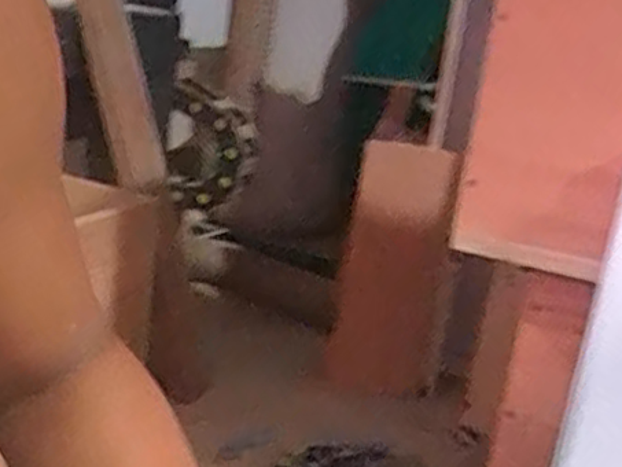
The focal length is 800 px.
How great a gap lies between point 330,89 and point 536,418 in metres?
1.48

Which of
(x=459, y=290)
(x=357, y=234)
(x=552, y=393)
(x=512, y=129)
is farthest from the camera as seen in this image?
(x=357, y=234)

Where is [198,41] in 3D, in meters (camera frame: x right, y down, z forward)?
(-0.245, -0.416, 1.741)

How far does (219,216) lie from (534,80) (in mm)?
1277

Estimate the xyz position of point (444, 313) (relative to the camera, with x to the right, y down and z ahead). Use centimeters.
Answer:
(25.7, 15.5, 155.2)

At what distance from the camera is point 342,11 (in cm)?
214.5

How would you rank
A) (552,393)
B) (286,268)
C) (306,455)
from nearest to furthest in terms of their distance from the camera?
(552,393)
(306,455)
(286,268)

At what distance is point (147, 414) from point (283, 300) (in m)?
1.44

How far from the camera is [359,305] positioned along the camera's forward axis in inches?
66.89

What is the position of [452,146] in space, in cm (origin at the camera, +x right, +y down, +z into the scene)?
(26.9, -16.6, 152.6)

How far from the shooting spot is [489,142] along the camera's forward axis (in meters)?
1.12

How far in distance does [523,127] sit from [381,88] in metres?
1.01

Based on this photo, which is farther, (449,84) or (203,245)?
(203,245)

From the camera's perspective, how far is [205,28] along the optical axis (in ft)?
5.79

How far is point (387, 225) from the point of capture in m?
1.65

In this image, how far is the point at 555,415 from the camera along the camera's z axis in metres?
0.80

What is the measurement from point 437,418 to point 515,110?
0.68 metres

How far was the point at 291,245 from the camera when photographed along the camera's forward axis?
1.99m

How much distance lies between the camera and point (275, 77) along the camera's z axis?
2.30 meters

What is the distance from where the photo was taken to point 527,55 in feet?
3.39

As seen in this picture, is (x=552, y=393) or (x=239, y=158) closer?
(x=552, y=393)

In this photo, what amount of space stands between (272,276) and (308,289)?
0.441 ft
